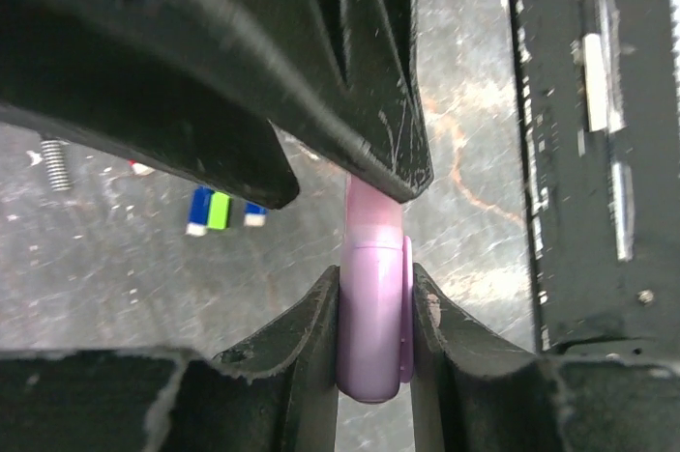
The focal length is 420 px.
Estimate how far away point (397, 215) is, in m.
0.114
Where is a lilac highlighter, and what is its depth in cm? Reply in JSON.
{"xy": [374, 338], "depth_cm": 10.3}
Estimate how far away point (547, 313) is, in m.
0.309
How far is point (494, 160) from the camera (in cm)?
30.5
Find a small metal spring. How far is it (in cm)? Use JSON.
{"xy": [58, 179], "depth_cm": 29.7}
